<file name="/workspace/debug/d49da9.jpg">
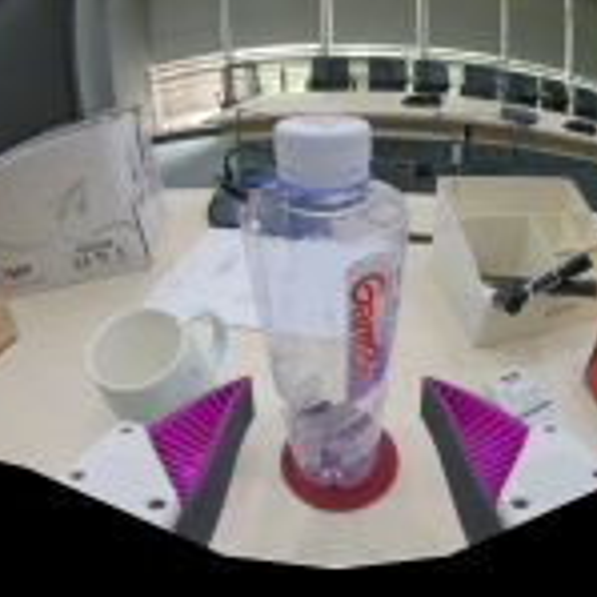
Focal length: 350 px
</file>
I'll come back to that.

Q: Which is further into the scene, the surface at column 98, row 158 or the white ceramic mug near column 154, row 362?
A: The surface at column 98, row 158.
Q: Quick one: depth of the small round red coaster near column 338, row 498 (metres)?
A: 0.226m.
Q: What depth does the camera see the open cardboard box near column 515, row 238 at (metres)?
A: 0.357m.
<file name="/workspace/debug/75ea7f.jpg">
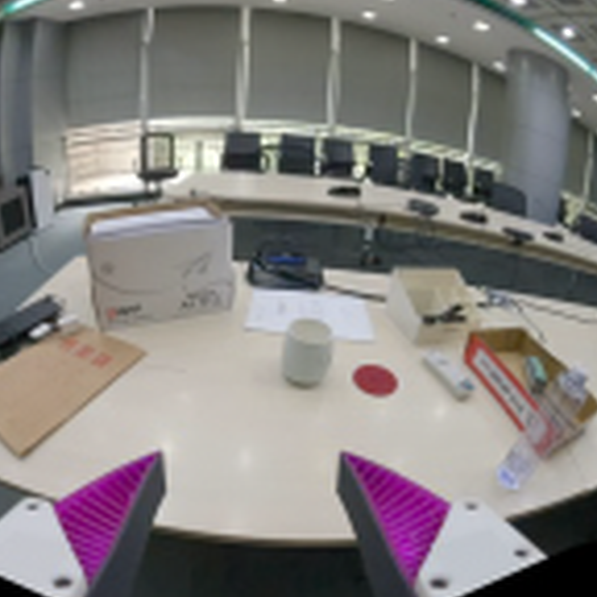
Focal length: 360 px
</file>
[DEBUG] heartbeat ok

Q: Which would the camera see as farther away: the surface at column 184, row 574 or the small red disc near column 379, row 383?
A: The surface at column 184, row 574.
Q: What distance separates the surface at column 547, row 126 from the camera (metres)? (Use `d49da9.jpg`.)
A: 1.262m.
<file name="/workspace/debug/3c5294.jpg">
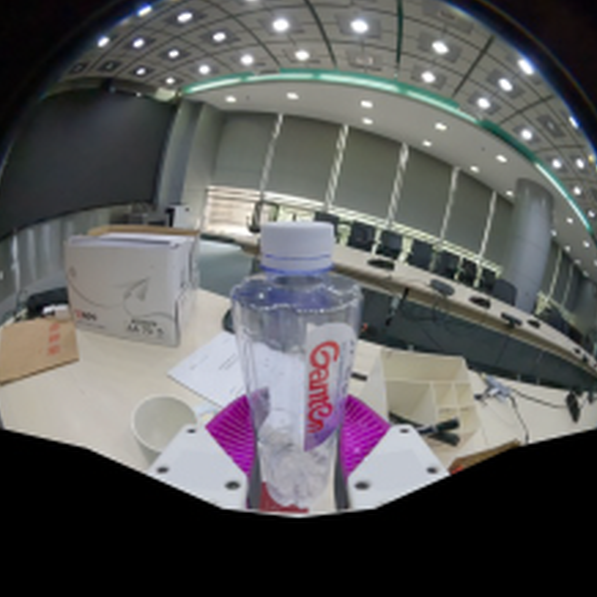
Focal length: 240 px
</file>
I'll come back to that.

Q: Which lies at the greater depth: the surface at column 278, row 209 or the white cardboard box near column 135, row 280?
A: The surface at column 278, row 209.
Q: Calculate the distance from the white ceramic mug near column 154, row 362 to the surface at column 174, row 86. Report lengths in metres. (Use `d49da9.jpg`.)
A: 5.377m.
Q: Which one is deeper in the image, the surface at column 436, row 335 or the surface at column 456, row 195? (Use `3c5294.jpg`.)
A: The surface at column 456, row 195.
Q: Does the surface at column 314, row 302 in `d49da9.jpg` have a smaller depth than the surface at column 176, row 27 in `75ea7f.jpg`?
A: Yes.
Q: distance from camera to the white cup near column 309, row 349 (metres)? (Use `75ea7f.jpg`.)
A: 0.609m.
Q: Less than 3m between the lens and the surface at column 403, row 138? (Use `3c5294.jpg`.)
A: No.
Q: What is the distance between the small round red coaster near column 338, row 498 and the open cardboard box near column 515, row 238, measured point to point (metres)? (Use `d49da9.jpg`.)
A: 0.343m.
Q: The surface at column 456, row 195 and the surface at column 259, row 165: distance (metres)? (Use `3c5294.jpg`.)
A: 4.506m.
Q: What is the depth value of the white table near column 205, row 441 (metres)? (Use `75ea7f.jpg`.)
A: 0.509m.
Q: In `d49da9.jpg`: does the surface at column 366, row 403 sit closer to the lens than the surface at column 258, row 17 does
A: Yes.
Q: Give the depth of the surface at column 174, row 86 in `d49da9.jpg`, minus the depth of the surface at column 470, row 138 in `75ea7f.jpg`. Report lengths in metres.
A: -1.332m.
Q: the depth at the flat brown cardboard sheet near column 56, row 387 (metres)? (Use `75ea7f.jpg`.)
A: 0.539m.
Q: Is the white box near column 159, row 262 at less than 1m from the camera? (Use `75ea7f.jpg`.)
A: Yes.
